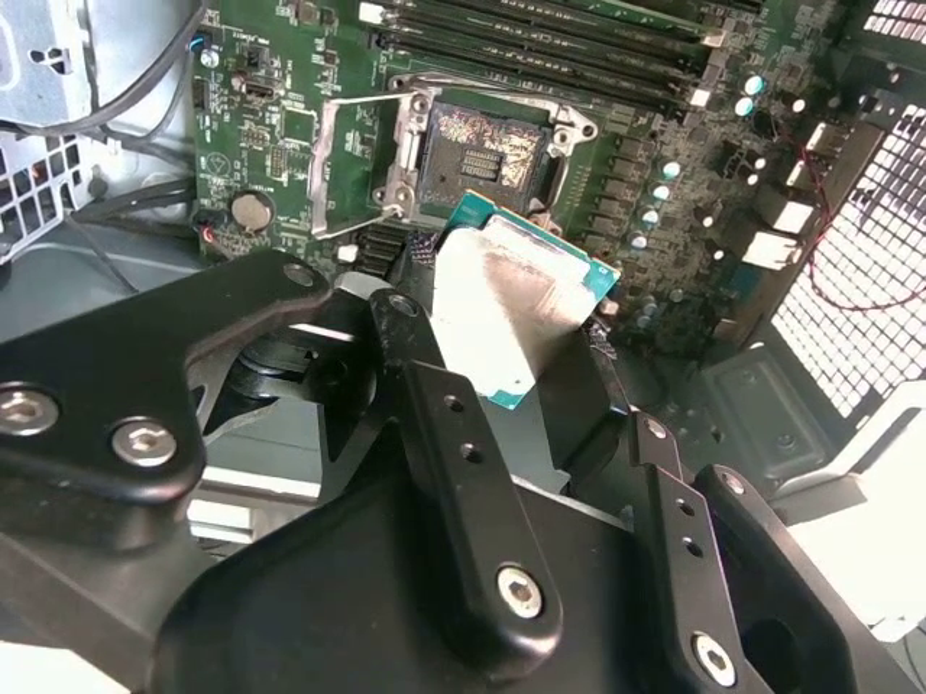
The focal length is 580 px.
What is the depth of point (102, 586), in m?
0.055
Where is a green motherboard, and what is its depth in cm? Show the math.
Location: (622, 123)
Edge pixels: (197, 177), (763, 177)
Apparent size = 763 - 197 = 566 px
Physical size ≈ 28.7 cm
Distance from the camera = focal length × physical size / apparent size = 580 × 28.7 / 566 = 29.4 cm
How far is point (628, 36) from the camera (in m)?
0.253
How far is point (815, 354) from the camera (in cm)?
26.2
